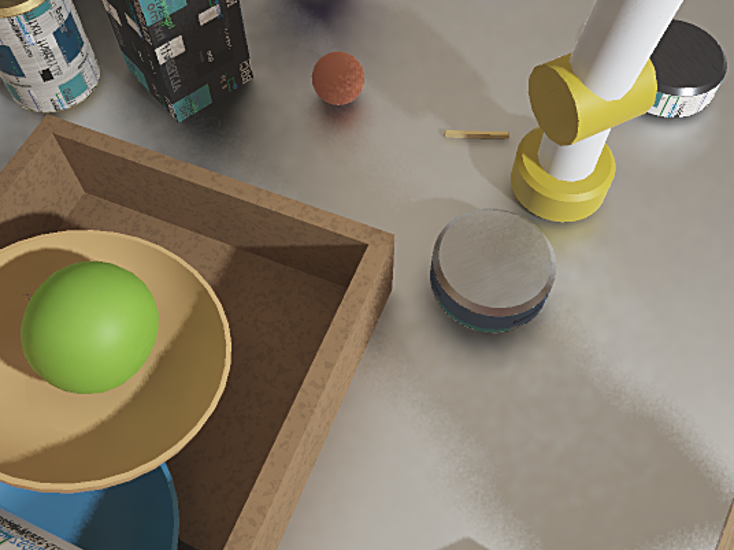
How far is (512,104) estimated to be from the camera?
646mm

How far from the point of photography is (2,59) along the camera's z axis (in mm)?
586

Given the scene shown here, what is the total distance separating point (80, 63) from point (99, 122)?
0.05 metres

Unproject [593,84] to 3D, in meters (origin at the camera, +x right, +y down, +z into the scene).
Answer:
(0.139, -0.117, 0.475)

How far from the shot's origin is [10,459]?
0.44m

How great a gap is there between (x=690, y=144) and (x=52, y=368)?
498 millimetres

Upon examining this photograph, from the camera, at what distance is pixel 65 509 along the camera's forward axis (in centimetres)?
48.5

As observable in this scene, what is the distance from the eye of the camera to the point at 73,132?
53.8cm

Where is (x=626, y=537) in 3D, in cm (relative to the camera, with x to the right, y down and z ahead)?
(15.8, 15.9, 48.3)

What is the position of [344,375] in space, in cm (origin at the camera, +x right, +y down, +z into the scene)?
(-1.4, 6.3, 49.8)

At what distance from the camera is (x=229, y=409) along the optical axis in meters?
0.52

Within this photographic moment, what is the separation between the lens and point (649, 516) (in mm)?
489

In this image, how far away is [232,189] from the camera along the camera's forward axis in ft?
1.69

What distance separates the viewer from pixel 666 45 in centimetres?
63.0
